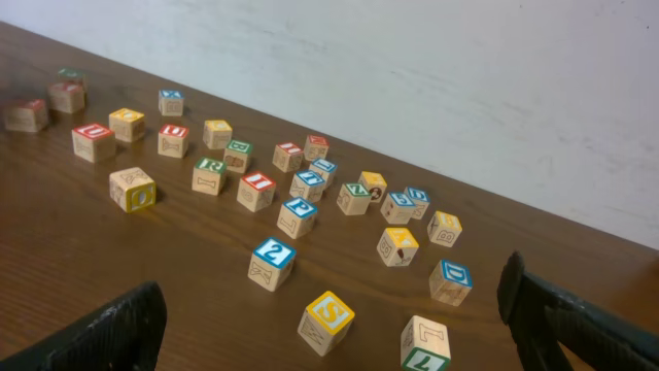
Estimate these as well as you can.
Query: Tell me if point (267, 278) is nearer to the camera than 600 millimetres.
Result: yep
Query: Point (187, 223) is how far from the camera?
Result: I'd say 34 centimetres.
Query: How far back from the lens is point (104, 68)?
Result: Somewhere near 59 centimetres.
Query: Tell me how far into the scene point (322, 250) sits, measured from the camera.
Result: Depth: 36 centimetres.
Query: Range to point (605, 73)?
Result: It's 49 centimetres away.
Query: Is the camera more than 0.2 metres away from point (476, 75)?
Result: yep
